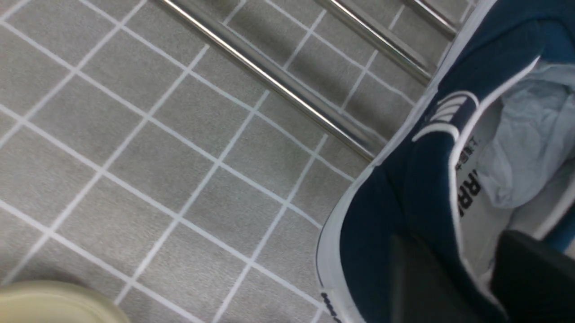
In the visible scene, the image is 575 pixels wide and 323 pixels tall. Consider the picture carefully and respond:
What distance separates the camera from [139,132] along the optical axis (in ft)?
0.75

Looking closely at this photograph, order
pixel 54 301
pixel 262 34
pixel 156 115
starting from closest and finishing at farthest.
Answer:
pixel 54 301 < pixel 156 115 < pixel 262 34

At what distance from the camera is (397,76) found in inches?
11.55

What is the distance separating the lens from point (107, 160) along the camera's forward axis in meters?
0.22

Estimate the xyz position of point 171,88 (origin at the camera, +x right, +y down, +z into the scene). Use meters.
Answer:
(-0.074, -0.048, 0.242)

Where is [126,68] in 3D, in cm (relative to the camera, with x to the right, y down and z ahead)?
(-9.8, -5.8, 23.7)

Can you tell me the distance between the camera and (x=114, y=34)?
241 millimetres

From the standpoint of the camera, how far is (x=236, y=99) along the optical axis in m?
0.25

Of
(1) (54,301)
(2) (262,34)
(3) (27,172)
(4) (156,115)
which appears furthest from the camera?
(2) (262,34)

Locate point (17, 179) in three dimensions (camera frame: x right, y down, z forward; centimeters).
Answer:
(-13.9, 0.5, 20.5)

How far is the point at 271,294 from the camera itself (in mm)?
226

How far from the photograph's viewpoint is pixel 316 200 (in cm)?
24.9

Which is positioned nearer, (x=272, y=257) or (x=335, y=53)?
(x=272, y=257)

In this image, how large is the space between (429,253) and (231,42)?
0.21 metres

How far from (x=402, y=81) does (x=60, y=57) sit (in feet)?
0.71

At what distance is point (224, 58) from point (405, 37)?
5.37 inches

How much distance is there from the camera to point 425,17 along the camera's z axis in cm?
31.0

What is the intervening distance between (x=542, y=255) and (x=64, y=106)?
0.750 feet

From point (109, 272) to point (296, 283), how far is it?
0.322ft

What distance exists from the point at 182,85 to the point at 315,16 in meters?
0.11

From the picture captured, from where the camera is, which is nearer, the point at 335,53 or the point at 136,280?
the point at 136,280

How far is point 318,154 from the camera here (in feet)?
0.84

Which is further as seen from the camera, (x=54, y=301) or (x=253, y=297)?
(x=253, y=297)
